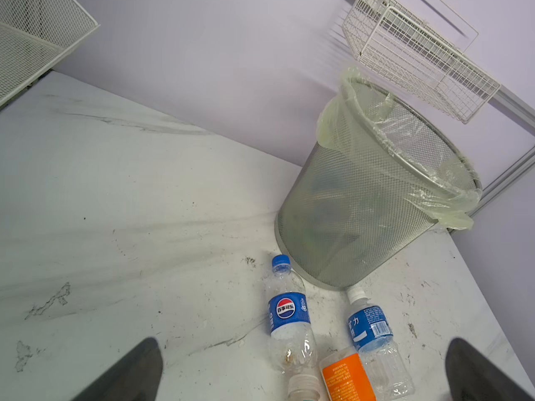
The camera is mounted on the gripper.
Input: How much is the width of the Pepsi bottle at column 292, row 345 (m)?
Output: 0.055 metres
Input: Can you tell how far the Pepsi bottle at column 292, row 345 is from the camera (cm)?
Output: 37.0 centimetres
